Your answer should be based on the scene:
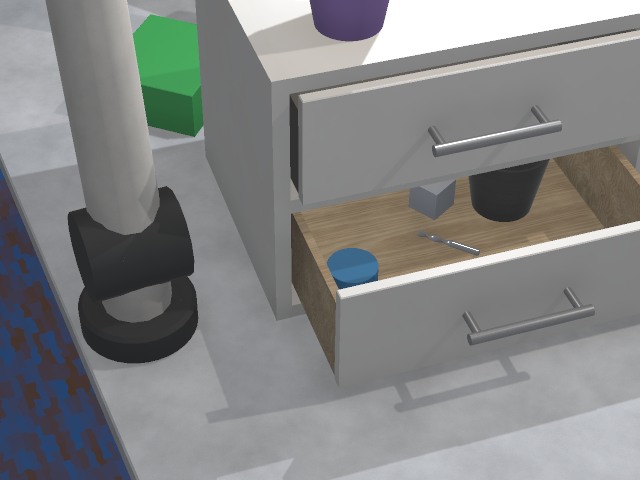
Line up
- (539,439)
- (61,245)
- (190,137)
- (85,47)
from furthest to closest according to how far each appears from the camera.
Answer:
(190,137), (61,245), (539,439), (85,47)

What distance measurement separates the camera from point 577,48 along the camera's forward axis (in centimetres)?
117.7

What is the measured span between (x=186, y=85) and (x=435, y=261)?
14.44 inches

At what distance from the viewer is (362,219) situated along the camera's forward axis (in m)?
1.379

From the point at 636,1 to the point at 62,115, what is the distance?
2.244ft

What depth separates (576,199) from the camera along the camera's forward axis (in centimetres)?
140.5

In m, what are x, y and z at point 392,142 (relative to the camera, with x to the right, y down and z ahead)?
(0.065, -0.087, 1.176)

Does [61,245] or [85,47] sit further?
[61,245]

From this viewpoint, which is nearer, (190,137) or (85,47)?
(85,47)

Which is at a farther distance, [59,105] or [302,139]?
[59,105]

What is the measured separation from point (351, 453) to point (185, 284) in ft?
0.793

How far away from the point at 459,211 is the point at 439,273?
0.247 m

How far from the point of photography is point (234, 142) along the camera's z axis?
131.0cm

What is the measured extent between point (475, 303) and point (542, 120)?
175 mm

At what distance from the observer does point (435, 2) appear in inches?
47.24

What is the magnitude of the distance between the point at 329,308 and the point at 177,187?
1.087 feet

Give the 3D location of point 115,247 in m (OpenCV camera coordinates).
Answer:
(-0.182, 0.007, 1.174)

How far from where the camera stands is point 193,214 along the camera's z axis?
1412 millimetres

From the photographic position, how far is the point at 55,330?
2414mm

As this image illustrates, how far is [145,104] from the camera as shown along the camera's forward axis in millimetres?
1508

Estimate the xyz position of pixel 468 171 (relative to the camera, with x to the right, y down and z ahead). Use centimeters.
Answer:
(14.0, -6.5, 124.7)

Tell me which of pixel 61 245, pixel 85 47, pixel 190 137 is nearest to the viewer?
pixel 85 47

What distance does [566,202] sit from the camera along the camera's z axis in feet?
4.598
